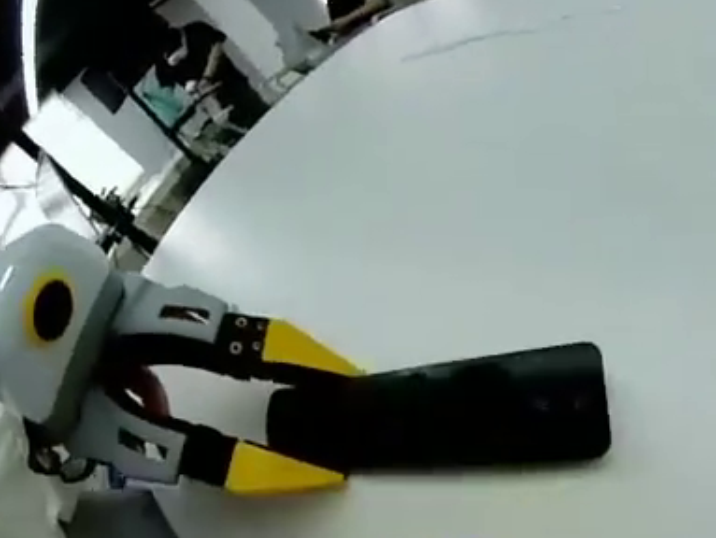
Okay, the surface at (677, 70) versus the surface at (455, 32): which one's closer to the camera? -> the surface at (677, 70)
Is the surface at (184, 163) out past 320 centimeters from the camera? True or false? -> false
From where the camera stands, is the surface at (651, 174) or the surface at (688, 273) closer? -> the surface at (688, 273)
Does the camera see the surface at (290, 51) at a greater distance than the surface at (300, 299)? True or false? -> true
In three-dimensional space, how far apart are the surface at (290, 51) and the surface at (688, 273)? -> 317.4 centimeters
